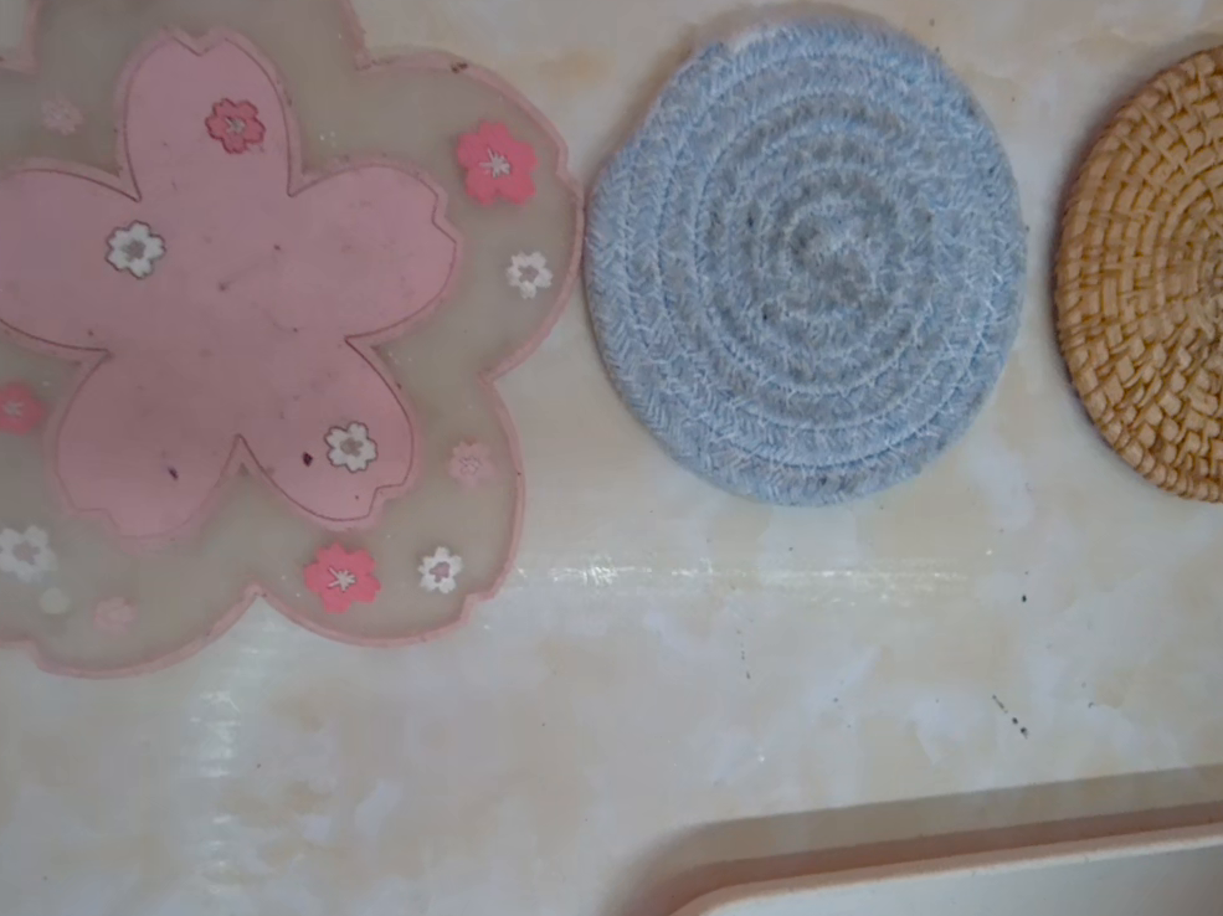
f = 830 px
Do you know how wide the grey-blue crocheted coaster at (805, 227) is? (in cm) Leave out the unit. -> 10.3
